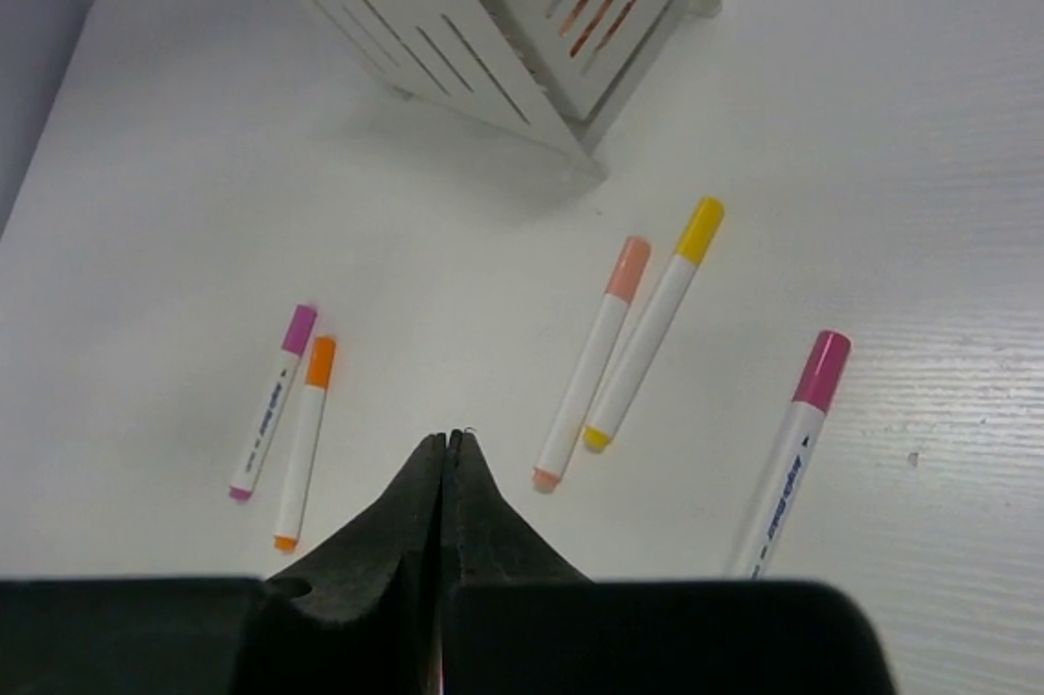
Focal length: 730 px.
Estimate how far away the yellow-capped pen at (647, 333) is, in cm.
32.2
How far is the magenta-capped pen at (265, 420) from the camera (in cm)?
42.9
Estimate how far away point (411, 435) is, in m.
0.37
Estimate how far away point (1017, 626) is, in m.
0.22
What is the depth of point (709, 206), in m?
0.32
